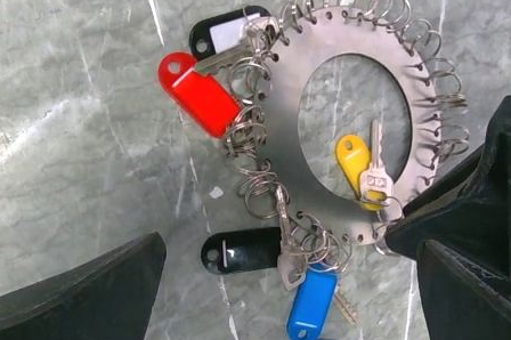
In this image, the depth of the yellow key is roughly twenty-seven centimetres.
In this image, the depth of the red plastic key tag is roughly twenty-two centimetres.
Width-wise, the red plastic key tag comes in at two centimetres.
The actual length of the red plastic key tag is close to four centimetres.
As the crow flies, the yellow key at (x=350, y=151) to the red plastic key tag at (x=196, y=92) is ten centimetres.
